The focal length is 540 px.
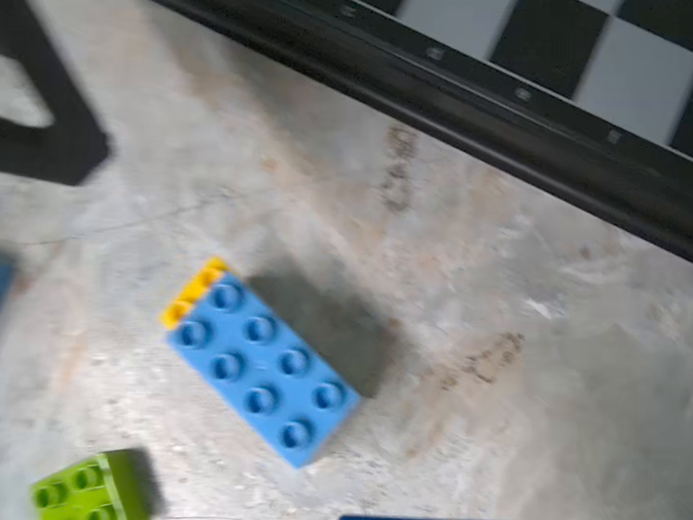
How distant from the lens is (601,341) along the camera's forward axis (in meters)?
0.23

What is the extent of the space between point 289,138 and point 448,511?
6.71 inches

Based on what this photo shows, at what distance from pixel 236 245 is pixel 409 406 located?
0.10 meters

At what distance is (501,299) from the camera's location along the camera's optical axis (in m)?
0.23

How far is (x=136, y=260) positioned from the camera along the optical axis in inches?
10.12

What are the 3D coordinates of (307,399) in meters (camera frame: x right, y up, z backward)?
(-0.012, -0.045, -0.185)

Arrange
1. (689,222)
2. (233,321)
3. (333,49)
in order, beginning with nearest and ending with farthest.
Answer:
(233,321), (689,222), (333,49)

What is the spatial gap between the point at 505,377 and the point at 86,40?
0.24 meters

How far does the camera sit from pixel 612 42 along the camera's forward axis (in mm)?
217

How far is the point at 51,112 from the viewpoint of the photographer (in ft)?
0.50

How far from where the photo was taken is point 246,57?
0.27 meters

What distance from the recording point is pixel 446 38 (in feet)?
0.73

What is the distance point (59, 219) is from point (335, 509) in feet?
0.57

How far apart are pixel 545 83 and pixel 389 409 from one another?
0.457 feet

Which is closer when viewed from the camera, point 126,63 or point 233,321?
point 233,321

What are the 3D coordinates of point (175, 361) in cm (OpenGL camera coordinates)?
(-7.3, -4.3, -24.6)

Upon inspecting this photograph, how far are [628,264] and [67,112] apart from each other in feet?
0.70

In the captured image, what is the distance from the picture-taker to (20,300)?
0.851 feet

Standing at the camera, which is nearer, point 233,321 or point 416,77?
point 233,321

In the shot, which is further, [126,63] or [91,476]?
[126,63]

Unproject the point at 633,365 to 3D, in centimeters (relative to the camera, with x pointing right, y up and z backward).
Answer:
(12.7, -4.3, -22.2)

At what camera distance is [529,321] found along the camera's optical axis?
231 mm

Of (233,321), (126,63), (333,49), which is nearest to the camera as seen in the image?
(233,321)
